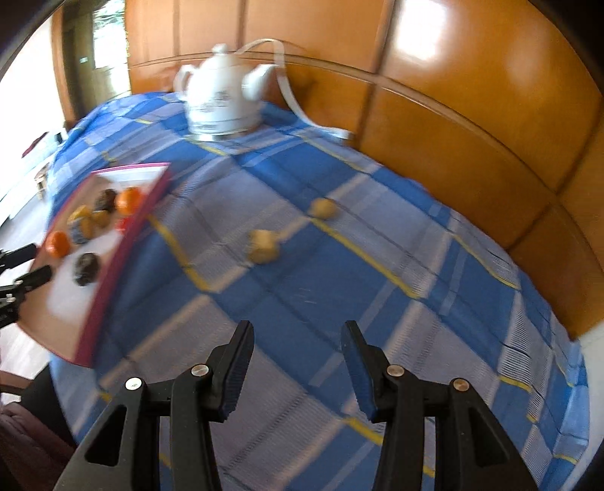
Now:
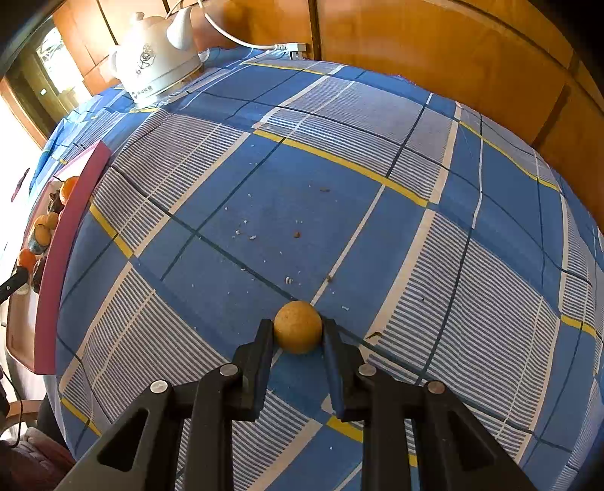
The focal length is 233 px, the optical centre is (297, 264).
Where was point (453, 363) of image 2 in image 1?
hidden
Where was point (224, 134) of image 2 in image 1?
[286, 209]
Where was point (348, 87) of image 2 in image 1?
[379, 191]
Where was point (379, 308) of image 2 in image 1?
hidden
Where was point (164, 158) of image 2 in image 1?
[234, 211]
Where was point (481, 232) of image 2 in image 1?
[449, 319]
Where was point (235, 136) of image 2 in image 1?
[295, 215]
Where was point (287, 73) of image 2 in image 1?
[337, 163]
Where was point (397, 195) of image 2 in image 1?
[399, 289]
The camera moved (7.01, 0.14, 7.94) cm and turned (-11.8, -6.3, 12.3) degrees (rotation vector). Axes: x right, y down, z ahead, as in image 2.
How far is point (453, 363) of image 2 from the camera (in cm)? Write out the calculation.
Same point in image 1: hidden, so can't triangulate
Depth by eye: about 10.7 cm
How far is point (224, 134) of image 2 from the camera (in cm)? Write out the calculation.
Same point in image 1: (286, 209)
Lens distortion: too large to triangulate
Depth by eye: about 19.5 cm
